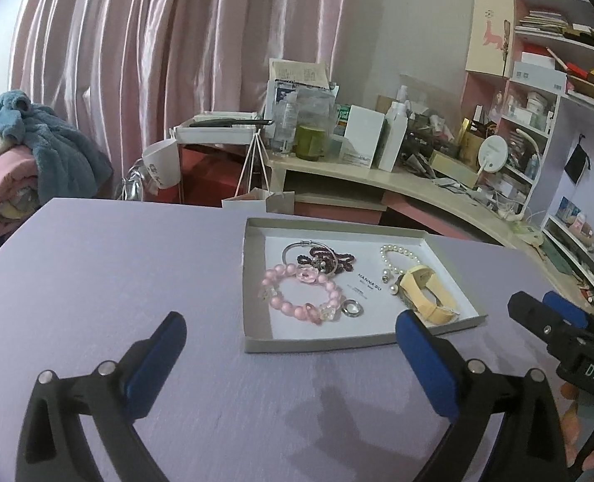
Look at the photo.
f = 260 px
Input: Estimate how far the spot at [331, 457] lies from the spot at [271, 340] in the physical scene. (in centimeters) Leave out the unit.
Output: 11.0
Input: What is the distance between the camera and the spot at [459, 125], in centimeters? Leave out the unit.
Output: 99.4
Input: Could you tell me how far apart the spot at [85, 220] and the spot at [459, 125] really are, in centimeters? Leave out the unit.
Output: 145.9
